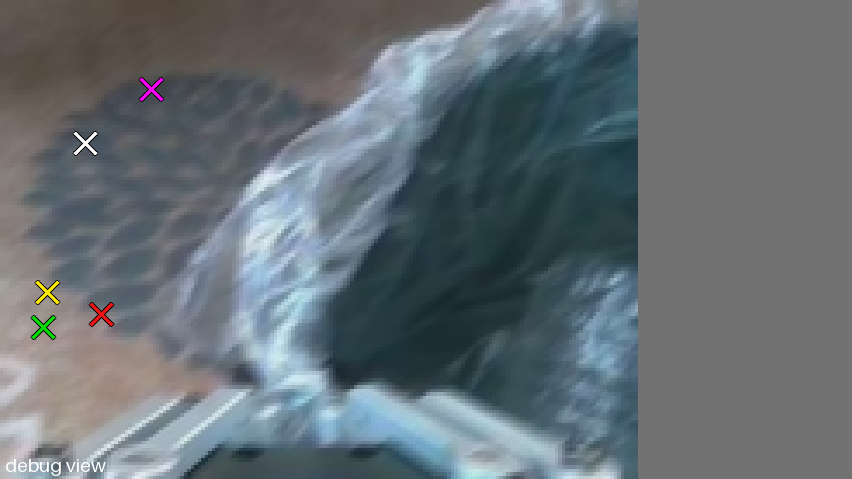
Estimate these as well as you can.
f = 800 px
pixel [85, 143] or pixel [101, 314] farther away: pixel [85, 143]
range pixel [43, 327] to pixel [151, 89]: 0.31 meters
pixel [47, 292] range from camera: 0.61 meters
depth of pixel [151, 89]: 0.81 meters
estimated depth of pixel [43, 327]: 0.59 meters
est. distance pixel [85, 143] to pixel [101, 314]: 0.20 meters
